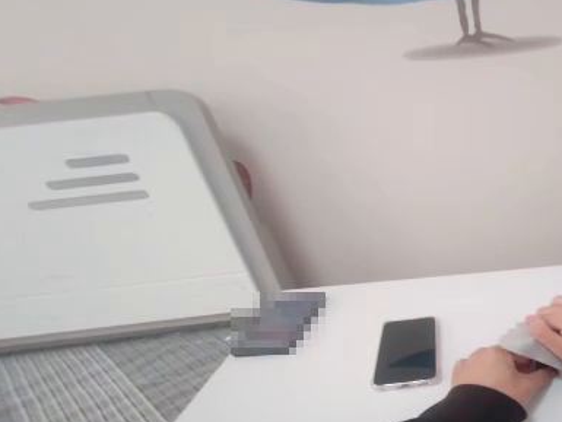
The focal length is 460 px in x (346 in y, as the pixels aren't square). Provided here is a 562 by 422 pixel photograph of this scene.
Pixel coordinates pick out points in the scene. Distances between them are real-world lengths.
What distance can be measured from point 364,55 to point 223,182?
410 millimetres

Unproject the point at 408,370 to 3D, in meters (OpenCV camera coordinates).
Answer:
(0.127, 0.229, 0.476)

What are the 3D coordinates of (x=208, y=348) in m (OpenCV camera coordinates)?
(-0.140, 0.369, 1.027)

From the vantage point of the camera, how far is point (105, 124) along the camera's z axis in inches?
39.16

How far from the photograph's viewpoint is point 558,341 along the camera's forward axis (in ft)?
1.167

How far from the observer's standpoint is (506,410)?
33.2 cm

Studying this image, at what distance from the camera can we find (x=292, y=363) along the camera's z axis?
0.576m

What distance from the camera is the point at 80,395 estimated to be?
964 millimetres

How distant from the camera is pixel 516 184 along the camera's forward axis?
3.146 feet

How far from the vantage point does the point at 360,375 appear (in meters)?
0.498

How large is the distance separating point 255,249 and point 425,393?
63.1 cm

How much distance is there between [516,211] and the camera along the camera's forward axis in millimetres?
980

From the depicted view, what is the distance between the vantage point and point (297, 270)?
115.8 cm

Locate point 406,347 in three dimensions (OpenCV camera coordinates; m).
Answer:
(0.135, 0.211, 0.519)
